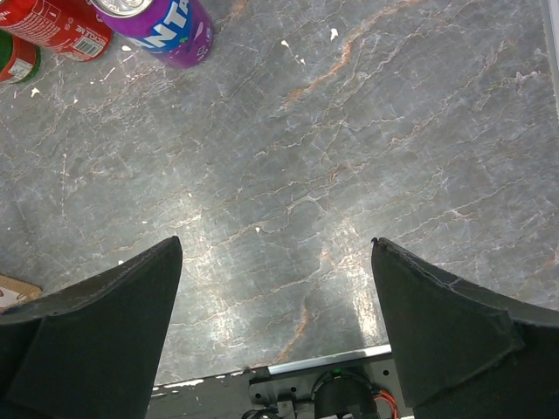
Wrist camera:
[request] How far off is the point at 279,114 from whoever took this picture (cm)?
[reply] 33.9 cm.
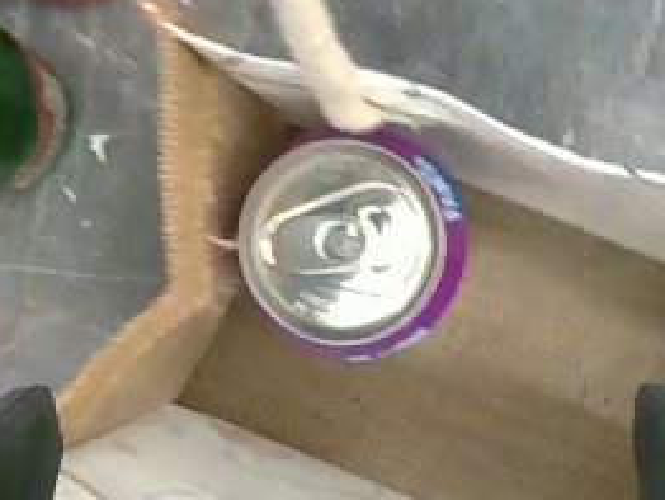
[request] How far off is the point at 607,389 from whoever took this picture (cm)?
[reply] 36.0 cm.
